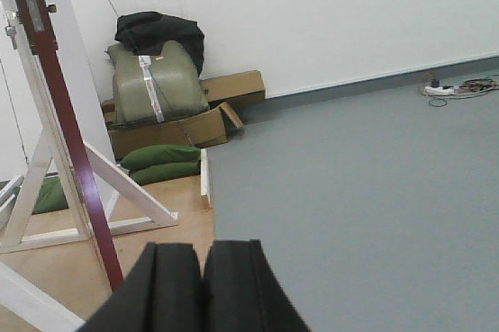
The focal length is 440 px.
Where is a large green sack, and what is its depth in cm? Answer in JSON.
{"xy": [173, 71], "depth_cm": 291.8}
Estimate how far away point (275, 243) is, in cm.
179.9
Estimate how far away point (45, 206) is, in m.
2.539
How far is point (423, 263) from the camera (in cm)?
152.3
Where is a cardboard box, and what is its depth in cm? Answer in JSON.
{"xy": [241, 89], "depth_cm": 315.5}
